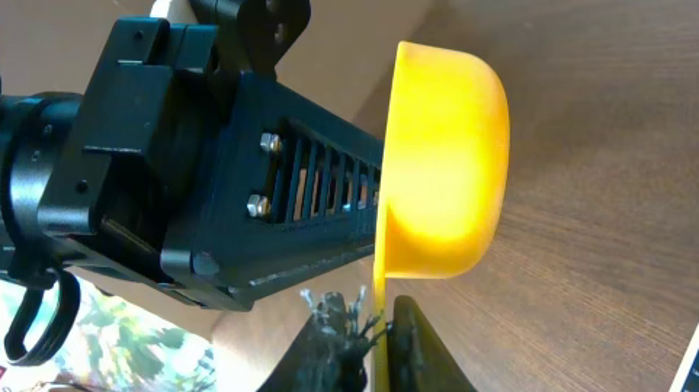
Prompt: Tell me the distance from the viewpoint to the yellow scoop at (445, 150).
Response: around 10.5 cm

